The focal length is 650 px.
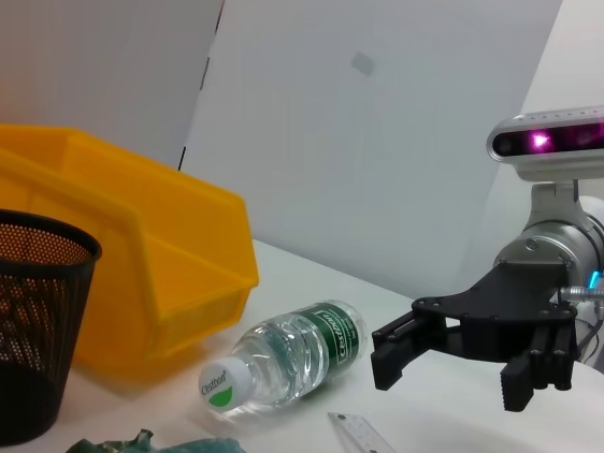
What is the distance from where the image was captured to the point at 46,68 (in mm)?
558

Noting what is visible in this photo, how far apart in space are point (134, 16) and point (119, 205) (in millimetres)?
323

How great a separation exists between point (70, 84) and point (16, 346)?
0.330m

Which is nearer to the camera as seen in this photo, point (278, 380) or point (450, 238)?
point (278, 380)

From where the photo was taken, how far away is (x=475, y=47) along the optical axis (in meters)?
0.793

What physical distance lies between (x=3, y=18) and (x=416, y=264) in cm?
55.4

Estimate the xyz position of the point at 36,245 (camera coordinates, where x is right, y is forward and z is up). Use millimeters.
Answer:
(-157, 388, -11)

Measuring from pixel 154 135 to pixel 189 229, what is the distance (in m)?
0.283

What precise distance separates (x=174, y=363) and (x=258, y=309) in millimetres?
164

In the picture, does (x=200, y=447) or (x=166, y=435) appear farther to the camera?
(x=166, y=435)

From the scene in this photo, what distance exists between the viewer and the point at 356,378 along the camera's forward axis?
560 millimetres

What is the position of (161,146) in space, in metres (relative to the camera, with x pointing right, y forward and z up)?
(-0.174, 0.814, 0.100)

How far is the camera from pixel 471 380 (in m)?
0.636

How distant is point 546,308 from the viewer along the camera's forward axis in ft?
1.179

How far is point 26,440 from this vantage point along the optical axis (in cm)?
35.4

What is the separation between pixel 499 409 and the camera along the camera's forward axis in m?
0.590

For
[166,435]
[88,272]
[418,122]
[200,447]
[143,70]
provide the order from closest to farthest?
[200,447] → [88,272] → [166,435] → [143,70] → [418,122]

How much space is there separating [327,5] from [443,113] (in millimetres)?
196

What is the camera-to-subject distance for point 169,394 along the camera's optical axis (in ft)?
1.463

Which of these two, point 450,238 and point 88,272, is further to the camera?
point 450,238

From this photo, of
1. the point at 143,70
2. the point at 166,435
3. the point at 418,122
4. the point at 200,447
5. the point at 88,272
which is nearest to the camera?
the point at 200,447

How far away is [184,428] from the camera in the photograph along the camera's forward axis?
1.350 ft

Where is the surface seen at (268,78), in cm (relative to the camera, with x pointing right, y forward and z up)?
(-4.4, 84.4, 19.1)
